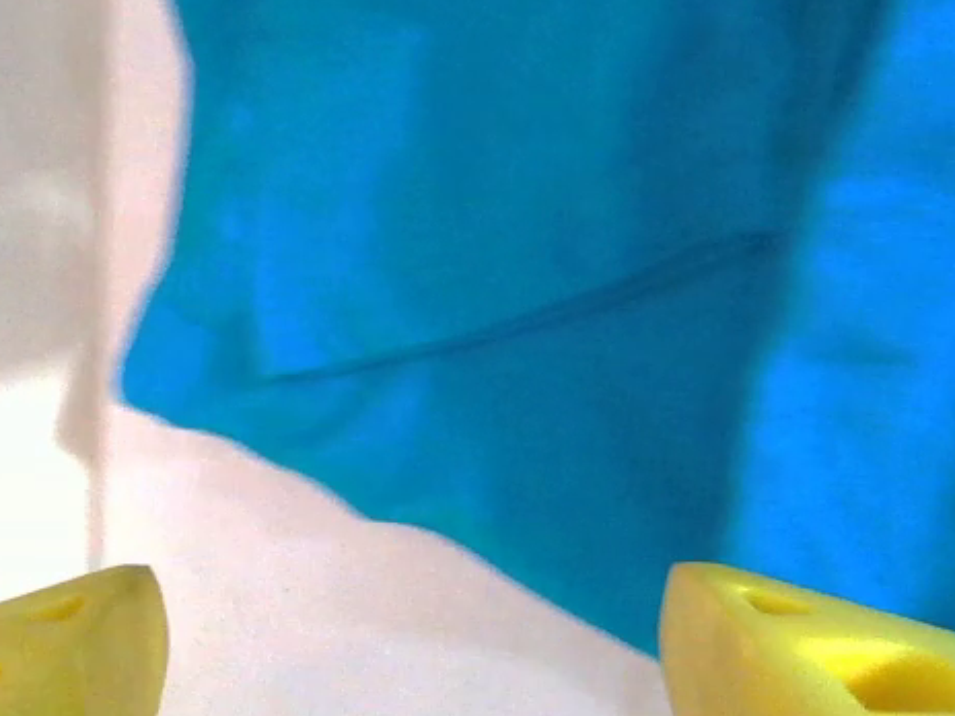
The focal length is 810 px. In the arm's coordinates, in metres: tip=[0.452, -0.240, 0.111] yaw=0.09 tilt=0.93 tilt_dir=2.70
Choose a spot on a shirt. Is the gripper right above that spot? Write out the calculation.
Shirt: pixel (562, 186)
Where the gripper would land: (737, 492)
Error right in the picture ≈ -0.039 m
Error up in the picture ≈ 0.059 m
Picture right, in the arm's axes = (cos(yaw), sin(yaw)) = (cos(0.09), sin(0.09)) = (0.996, 0.090)
Picture up, in the arm's axes = (-sin(yaw), cos(yaw)) = (-0.090, 0.996)
Move = error right · picture right + error up · picture up = -0.039 · (0.996, 0.090) + 0.059 · (-0.090, 0.996) = (-0.044, 0.055) m
New position = tip + move = (0.452, -0.240) + (-0.044, 0.055) = (0.408, -0.185) m
Length of the move = √((-0.044)² + 0.055²) = 0.070 m
Lined up (within 0.02 m)? 0.070 ≥ 0.02, so no
